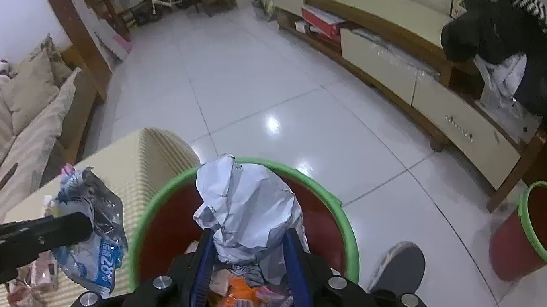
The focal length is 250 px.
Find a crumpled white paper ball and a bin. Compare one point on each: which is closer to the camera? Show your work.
Crumpled white paper ball: at (243, 202), depth ≈ 10.3 cm
Bin: at (349, 238), depth ≈ 21.5 cm
Comparison: 10.3 < 21.5
Closer: crumpled white paper ball
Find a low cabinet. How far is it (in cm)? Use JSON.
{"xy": [428, 82], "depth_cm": 64.3}
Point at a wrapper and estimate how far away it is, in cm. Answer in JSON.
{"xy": [99, 226], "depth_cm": 15.8}
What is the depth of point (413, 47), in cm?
63.3
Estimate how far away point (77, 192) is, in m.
0.148
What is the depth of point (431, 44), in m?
0.531
